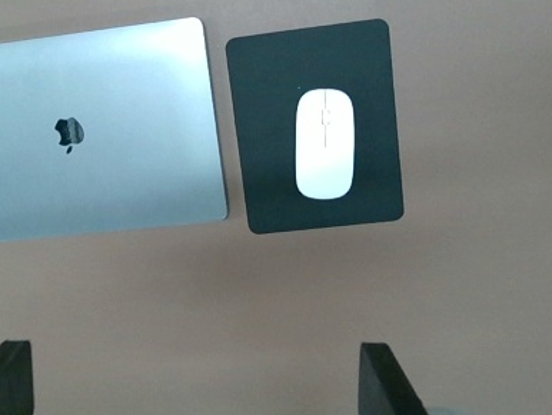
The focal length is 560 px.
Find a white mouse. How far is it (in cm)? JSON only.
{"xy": [323, 153], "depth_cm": 57.0}
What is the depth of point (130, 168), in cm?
58.4
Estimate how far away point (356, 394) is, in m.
0.619
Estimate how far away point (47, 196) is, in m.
0.598
